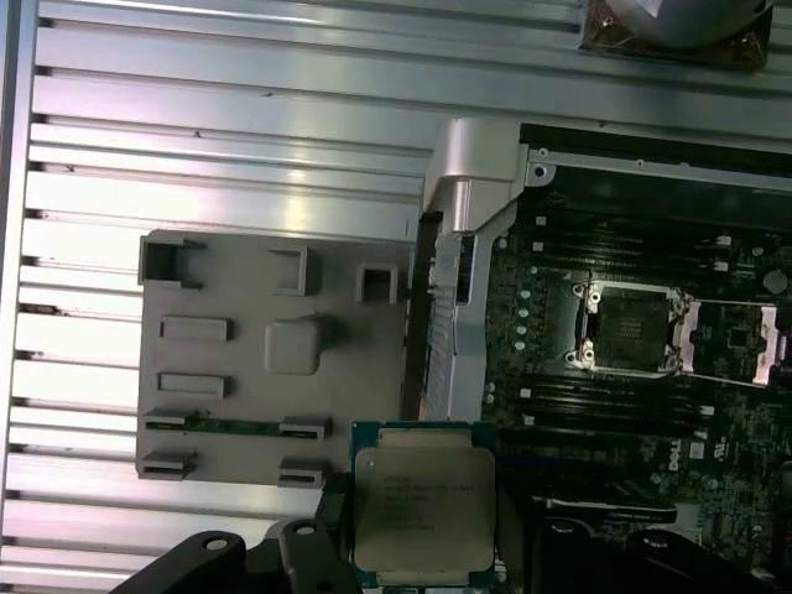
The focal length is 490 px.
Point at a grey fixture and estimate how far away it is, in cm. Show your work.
Location: (236, 359)
Endpoints: (140, 356), (403, 364)
Size in pixels = √((403 - 140)² + (364 - 356)²) = 263 px
Actual size ≈ 21.7 cm
Depth = focal length × actual size / size in pixels = 490 × 21.7 / 263 = 40.4 cm
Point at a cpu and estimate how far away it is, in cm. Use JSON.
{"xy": [423, 501], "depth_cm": 14.8}
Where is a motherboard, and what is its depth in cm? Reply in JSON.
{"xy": [644, 422], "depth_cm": 40.2}
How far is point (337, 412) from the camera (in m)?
0.41
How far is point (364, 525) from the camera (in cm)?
14.8
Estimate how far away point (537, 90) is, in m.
0.41
